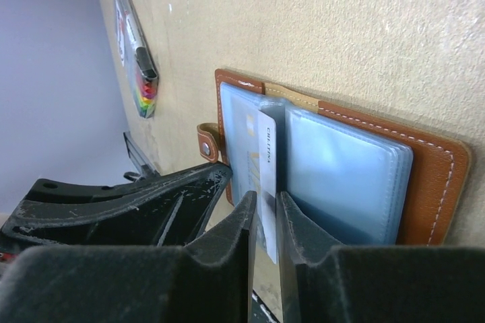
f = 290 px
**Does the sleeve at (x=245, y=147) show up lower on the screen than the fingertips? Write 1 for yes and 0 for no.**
0.

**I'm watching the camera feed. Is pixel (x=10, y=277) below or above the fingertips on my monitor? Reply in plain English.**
In the photo, pixel (x=10, y=277) is below the fingertips.

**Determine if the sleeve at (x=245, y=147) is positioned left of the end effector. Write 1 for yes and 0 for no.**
1

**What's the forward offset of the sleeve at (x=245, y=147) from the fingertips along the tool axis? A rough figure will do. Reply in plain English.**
In the gripper's forward direction, the gap from the tips to the sleeve at (x=245, y=147) measures 0.03 meters.

